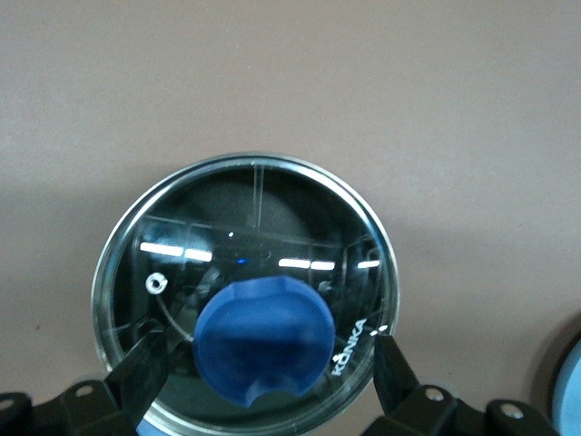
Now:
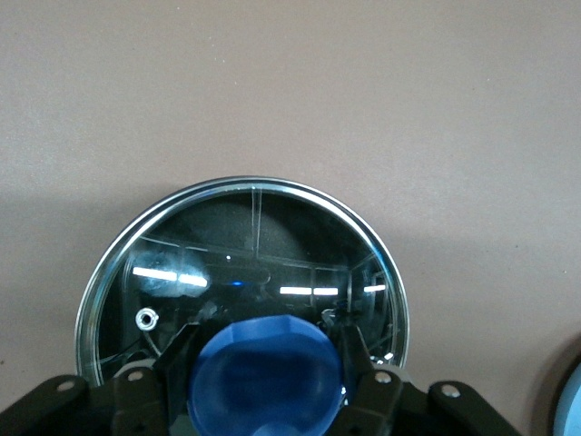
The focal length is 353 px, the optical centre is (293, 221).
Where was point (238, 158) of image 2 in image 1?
[251, 139]
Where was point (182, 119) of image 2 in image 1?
[199, 102]
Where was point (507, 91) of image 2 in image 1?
[514, 72]
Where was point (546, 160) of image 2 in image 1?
[552, 141]
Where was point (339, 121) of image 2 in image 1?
[348, 103]
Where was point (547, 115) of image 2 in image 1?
[554, 96]
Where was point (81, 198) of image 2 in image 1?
[105, 177]
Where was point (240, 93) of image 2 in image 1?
[252, 76]
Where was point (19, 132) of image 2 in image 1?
[48, 115]
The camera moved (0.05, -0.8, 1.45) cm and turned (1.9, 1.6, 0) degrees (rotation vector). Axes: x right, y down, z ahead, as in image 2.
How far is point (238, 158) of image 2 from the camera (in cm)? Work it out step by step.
Match in image 1: (251, 139)
Lens distortion: small
With the camera's turn undone = (251, 139) rotated by (-1.9, -1.6, 0) degrees = (241, 151)
Shift in y = 151 − 158 = -7 px, too small to triangulate
Depth by eye ≈ 25.7 cm
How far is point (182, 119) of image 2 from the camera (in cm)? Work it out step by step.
Match in image 1: (199, 102)
Lens distortion: small
With the camera's turn undone = (199, 102) rotated by (-1.9, -1.6, 0) degrees = (189, 114)
Shift in x = 189 − 182 = 7 px, too small to triangulate
Depth by eye ≈ 24.9 cm
